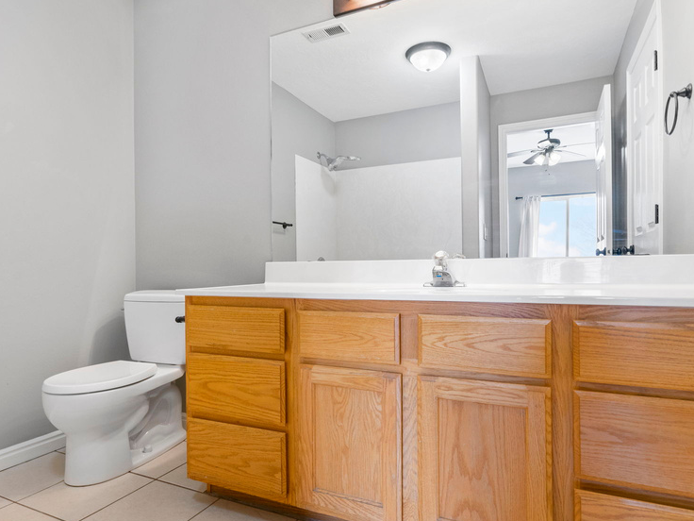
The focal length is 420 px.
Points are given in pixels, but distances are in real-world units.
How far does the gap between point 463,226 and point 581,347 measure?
2.35ft

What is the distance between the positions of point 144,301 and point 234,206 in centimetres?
64

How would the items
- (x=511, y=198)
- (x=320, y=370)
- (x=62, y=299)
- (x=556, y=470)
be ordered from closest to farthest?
1. (x=556, y=470)
2. (x=320, y=370)
3. (x=511, y=198)
4. (x=62, y=299)

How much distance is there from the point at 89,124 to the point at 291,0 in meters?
1.24

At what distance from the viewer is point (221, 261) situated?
223cm

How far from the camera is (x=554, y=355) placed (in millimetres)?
1056

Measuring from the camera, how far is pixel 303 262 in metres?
1.99

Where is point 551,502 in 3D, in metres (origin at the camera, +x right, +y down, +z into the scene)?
(0.51, 0.60, 1.05)

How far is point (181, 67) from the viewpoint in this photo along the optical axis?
7.64 ft

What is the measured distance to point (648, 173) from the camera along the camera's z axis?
1407mm

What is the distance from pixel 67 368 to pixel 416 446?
1.86 metres

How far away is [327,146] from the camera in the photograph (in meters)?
1.92

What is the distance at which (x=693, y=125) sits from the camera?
130 centimetres

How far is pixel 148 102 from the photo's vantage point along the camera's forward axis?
2445 millimetres

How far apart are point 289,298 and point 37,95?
1.70 metres

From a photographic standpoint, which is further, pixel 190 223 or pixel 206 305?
pixel 190 223

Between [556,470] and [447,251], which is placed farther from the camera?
[447,251]

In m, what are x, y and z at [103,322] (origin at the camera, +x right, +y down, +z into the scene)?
(-1.32, 0.34, 2.31)

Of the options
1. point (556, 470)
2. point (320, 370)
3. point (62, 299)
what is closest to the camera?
point (556, 470)

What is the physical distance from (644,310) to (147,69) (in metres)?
2.65

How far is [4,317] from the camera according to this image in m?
1.89

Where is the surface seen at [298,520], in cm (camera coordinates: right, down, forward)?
(-17, 90, 146)
